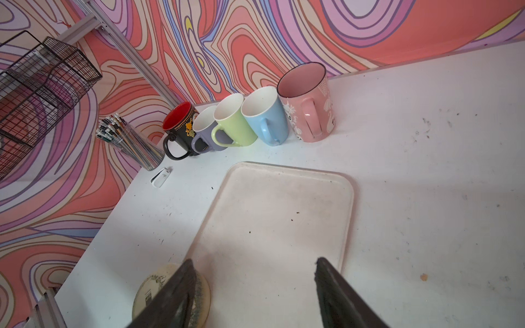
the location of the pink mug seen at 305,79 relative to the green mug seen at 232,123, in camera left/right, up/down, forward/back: 145 mm to the right, 68 mm up and 57 mm back
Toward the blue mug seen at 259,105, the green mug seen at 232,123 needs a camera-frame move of 61 mm to the right, 40 mm up and 6 mm forward.
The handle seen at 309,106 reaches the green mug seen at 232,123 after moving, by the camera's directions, 133 mm to the left, 2 mm down and 117 mm forward.
